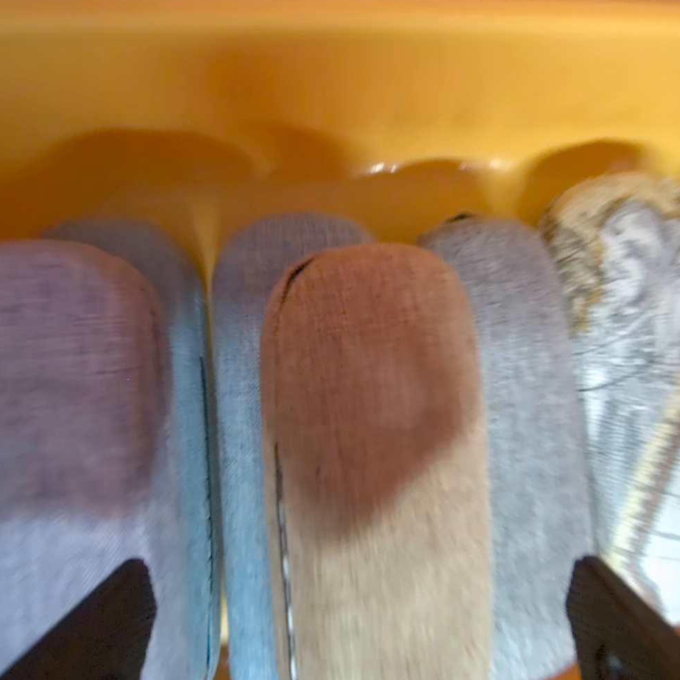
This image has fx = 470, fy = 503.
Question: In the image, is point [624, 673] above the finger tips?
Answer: No.

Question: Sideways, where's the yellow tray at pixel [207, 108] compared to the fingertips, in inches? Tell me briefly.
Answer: Around 1.7 inches left.

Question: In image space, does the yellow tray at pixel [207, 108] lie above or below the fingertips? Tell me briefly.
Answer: The yellow tray at pixel [207, 108] appears above the fingertips in the image.

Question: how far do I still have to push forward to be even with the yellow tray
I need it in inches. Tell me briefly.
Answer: 3.4 inches from the fingertips.

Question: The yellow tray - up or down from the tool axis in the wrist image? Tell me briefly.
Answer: Shift up, then it points at the yellow tray.

